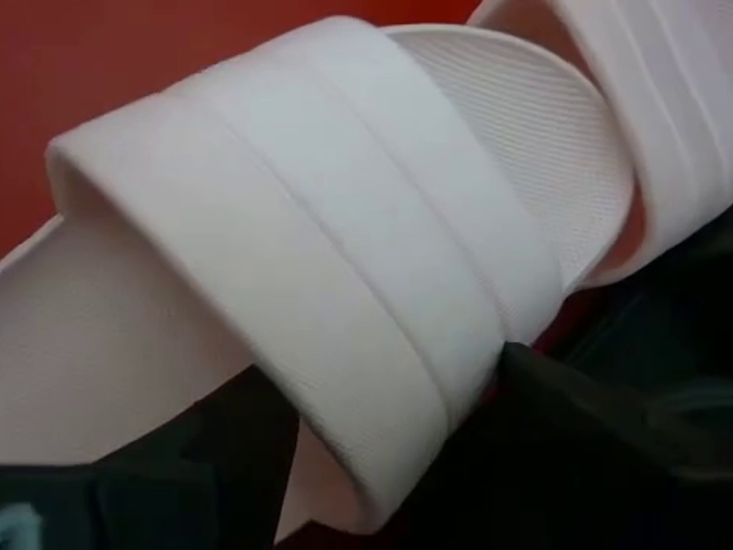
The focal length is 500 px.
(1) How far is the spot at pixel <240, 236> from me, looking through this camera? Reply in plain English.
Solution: The spot at pixel <240, 236> appears at a camera distance of 8.1 centimeters.
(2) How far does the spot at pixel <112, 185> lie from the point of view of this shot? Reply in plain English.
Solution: The spot at pixel <112, 185> lies at roughly 7.7 centimeters from the camera.
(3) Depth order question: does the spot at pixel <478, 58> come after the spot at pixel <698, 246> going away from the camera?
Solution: nope
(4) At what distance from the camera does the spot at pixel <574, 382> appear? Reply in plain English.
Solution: As far as I can tell, the spot at pixel <574, 382> is 8.3 centimeters from the camera.
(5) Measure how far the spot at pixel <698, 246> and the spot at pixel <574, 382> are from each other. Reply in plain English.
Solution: The real-world distance between the spot at pixel <698, 246> and the spot at pixel <574, 382> is approximately 10.8 centimeters.
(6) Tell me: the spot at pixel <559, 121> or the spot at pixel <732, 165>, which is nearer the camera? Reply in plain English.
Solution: Of the spot at pixel <559, 121> and the spot at pixel <732, 165>, nearest the camera position is the spot at pixel <559, 121>.
